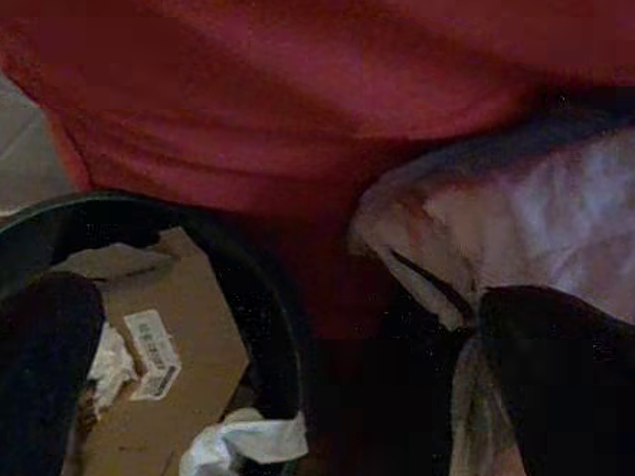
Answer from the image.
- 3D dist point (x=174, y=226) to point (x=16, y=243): 11.3 cm
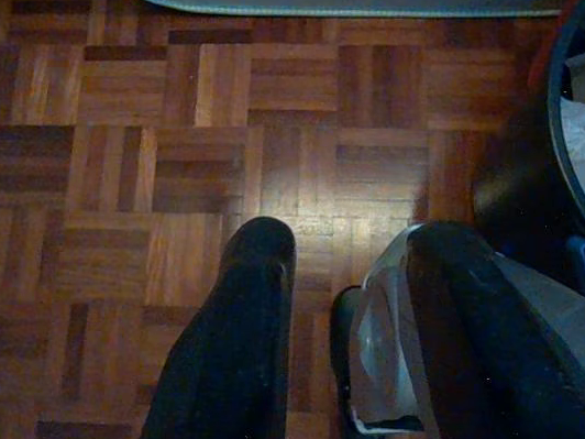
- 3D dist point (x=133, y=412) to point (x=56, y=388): 10.4 cm
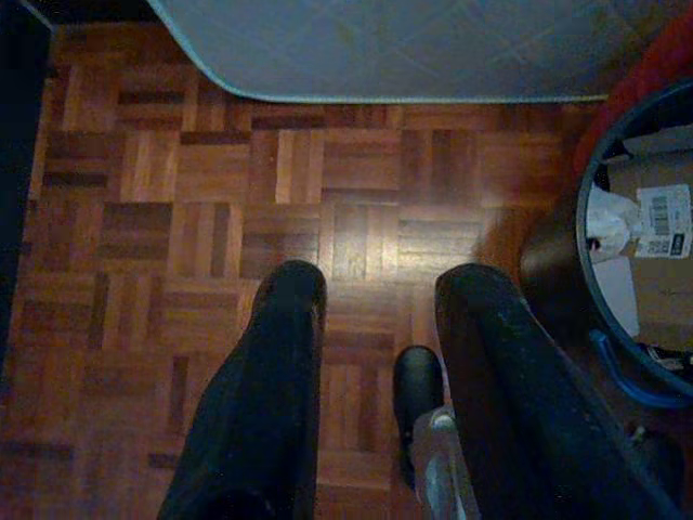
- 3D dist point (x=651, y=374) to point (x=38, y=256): 82.7 cm
